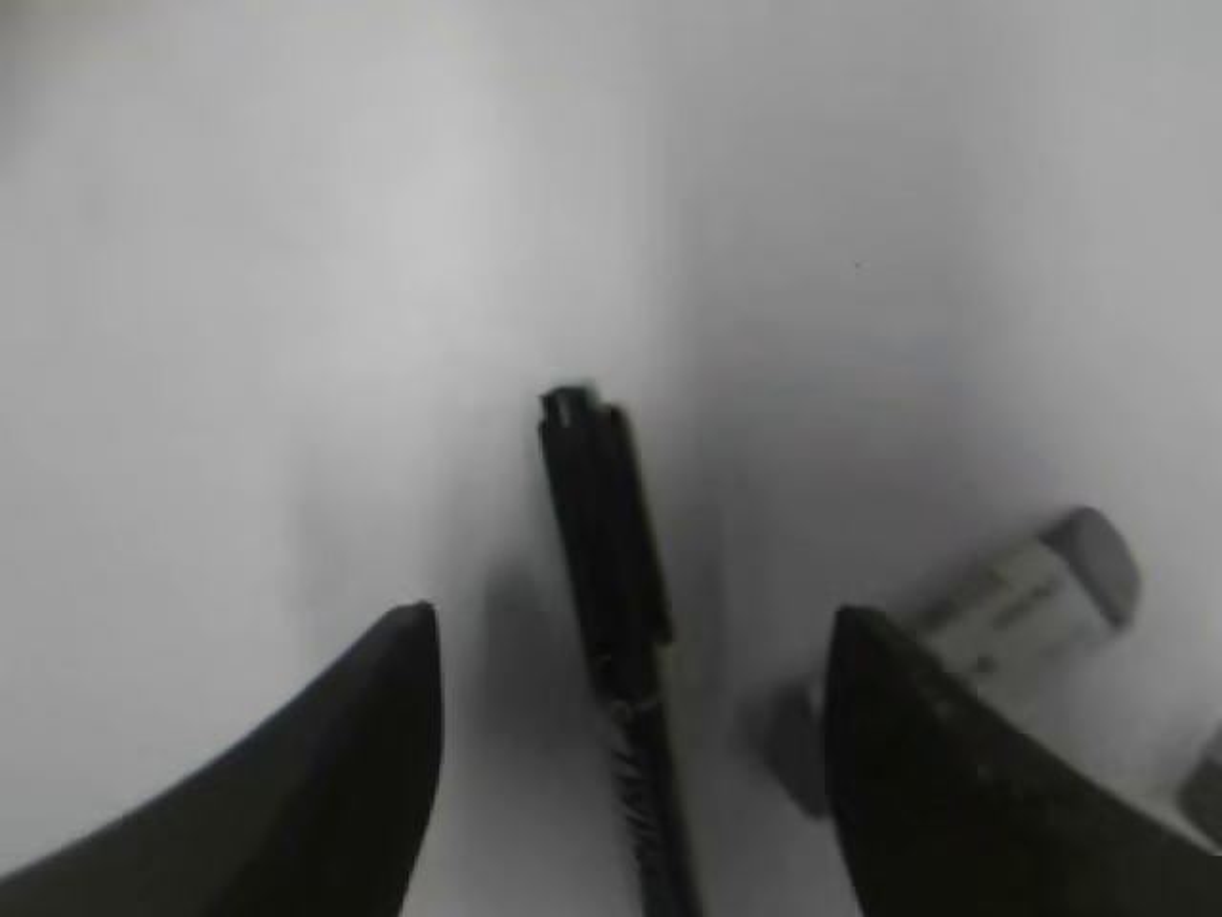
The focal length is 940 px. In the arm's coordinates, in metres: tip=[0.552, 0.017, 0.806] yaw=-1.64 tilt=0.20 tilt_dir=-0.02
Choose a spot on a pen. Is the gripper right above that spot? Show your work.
Pen: pixel (617, 629)
Going straight down, the gripper lands at: (630, 615)
Gap right in the image ~ -0.002 m
Gap up in the image ~ -0.002 m
Image right, in the arm's axes = (cos(yaw), sin(yaw)) = (cos(-1.64), sin(-1.64)) = (-0.069, -0.998)
Image up, in the arm's axes = (-sin(yaw), cos(yaw)) = (0.998, -0.069)
Move = gap right * image right + gap up * image up = -0.002 * (-0.069, -0.998) + (-0.002) * (0.998, -0.069) = (-0.002, 0.002) m
Goal = tip + move = (0.552, 0.017) + (-0.002, 0.002) = (0.550, 0.019) m
Length of the move = sqrt((-0.002)**2 + 0.002**2) = 0.003 m
Lined up (within 0.02 m)? 0.003 < 0.02, so yes
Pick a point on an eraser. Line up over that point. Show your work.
Eraser: pixel (1024, 597)
Going straight down, the gripper lands at: (630, 615)
Gap right in the image ~ 0.063 m
Gap up in the image ~ 0.003 m
Image right, in the arm's axes = (cos(yaw), sin(yaw)) = (cos(-1.64), sin(-1.64)) = (-0.069, -0.998)
Image up, in the arm's axes = (-sin(yaw), cos(yaw)) = (0.998, -0.069)
Move = gap right * image right + gap up * image up = 0.063 * (-0.069, -0.998) + 0.003 * (0.998, -0.069) = (-0.001, -0.063) m
Goal = tip + move = (0.552, 0.017) + (-0.001, -0.063) = (0.551, -0.046) m
Length of the move = sqrt((-0.001)**2 + (-0.063)**2) = 0.063 m
Lined up before moving (within 0.02 m)? 0.063 >= 0.02, so no
